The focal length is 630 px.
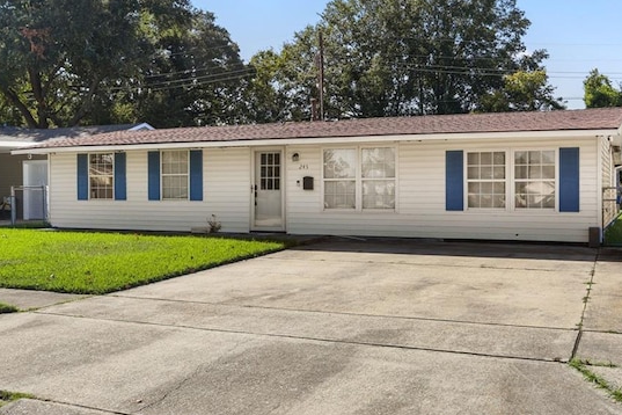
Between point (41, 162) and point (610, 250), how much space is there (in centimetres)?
1760

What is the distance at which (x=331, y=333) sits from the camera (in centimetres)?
608

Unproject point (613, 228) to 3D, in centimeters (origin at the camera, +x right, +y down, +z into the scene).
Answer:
(798, 56, 1660)

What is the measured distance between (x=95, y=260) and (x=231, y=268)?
7.91 feet

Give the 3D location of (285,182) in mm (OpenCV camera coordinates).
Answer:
(-636, -622, 15562)

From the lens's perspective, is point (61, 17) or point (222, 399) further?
point (61, 17)

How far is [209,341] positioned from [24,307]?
115 inches

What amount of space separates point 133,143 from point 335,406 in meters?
13.7

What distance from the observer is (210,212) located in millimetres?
16280

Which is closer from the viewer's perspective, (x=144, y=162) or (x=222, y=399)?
(x=222, y=399)

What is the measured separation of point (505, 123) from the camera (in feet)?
45.0

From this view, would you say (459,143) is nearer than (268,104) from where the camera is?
Yes

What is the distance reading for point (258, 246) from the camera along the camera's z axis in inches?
505

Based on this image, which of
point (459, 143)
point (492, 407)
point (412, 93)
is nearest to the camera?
point (492, 407)

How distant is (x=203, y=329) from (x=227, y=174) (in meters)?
10.0

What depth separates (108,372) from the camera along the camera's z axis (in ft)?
16.4

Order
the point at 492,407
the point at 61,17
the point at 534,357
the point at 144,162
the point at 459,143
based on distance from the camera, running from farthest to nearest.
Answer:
the point at 61,17 > the point at 144,162 > the point at 459,143 > the point at 534,357 > the point at 492,407

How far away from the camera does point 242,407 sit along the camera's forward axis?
13.9ft

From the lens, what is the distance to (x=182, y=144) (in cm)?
1595

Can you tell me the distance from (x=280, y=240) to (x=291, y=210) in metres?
1.67

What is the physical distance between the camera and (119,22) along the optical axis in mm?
36057

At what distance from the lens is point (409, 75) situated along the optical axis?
1544 inches

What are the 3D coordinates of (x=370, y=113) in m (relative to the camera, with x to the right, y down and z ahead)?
(3.71, -5.93, 39.18)
